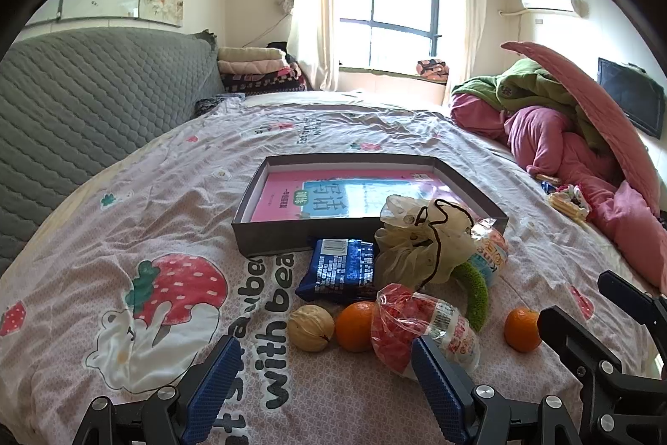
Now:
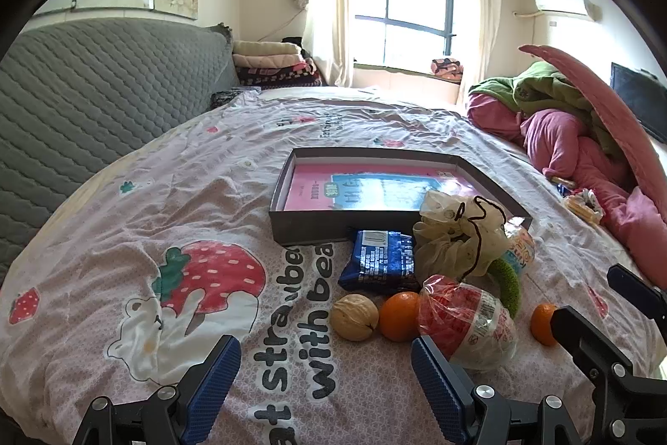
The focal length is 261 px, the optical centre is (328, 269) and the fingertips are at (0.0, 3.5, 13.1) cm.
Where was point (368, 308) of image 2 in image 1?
[321, 319]
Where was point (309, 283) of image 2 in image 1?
[267, 294]
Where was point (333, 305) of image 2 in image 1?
[289, 316]
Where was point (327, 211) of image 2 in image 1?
[293, 220]
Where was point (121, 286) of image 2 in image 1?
[98, 299]
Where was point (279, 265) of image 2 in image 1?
[241, 276]
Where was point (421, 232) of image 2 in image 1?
[382, 239]
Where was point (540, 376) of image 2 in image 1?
[511, 386]
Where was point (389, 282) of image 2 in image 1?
[346, 292]
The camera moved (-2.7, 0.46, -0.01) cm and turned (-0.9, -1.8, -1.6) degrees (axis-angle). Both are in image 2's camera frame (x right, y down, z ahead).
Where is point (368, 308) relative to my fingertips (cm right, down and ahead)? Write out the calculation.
Same point in image 1: (321, 319)
Lens distortion: small
With the camera's turn undone = (321, 319) rotated by (0.9, 1.8, 1.6) degrees = (328, 315)
Shift in x = 328 - 368 = -40 px
Pixels from centre = 328 - 328 = 0 px
Depth = (focal length · move right - pixels from centre · move ahead) / shift = (261 · (-2.7) - 0 · (-0.01)) / (-40) = (-704.7 - 0) / (-40) = -704.7 / (-40) = 17.6 cm
Right of the camera = (x - centre x) · depth / focal length = (368 - 328) · 17.6 / 261 = 2.7 cm
Down from the camera = (y - centre y) · depth / focal length = (308 - 269) · 17.6 / 261 = 2.6 cm
Offset = (right, down, depth) - fingertips = (2.7, 2.6, 17.6) - (0.0, 3.5, 13.1) = (2.7, -0.9, 4.5) cm
Would the fingertips close on that exact spot? no
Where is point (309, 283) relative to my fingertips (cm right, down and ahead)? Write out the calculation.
Same point in image 1: (267, 294)
Lens distortion: small
With the camera's turn undone = (267, 294) rotated by (0.9, 1.8, 1.6) degrees = (275, 288)
Shift in x = 275 - 309 = -34 px
Pixels from centre = 275 - 328 = -53 px
Depth = (focal length · move right - pixels from centre · move ahead) / shift = (261 · (-2.7) - (-53) · (-0.01)) / (-34) = (-704.7 - 0.53) / (-34) = -705.23 / (-34) = 20.7 cm
Right of the camera = (x - centre x) · depth / focal length = (309 - 328) · 20.7 / 261 = -1.5 cm
Down from the camera = (y - centre y) · depth / focal length = (283 - 269) · 20.7 / 261 = 1.1 cm
Offset = (right, down, depth) - fingertips = (-1.5, 1.1, 20.7) - (0.0, 3.5, 13.1) = (-1.5, -2.4, 7.6) cm
Would the fingertips close on that exact spot? no
